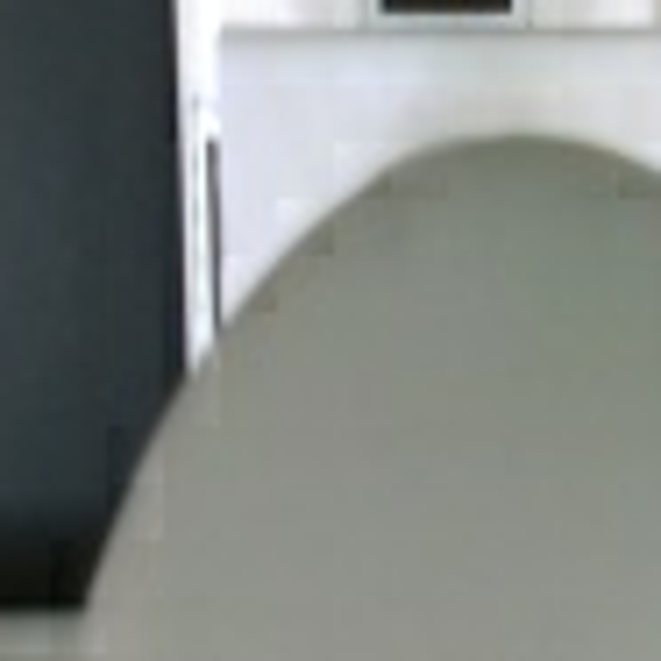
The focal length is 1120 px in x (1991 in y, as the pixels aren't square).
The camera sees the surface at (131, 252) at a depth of 20.2 centimeters.
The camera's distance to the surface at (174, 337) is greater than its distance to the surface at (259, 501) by 13.3 centimeters.
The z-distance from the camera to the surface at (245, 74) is 13.2 centimeters.
